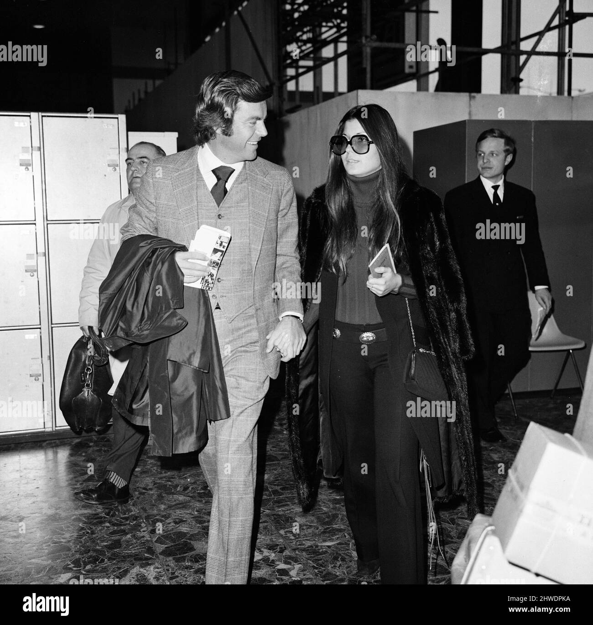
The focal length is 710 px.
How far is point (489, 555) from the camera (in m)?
1.790
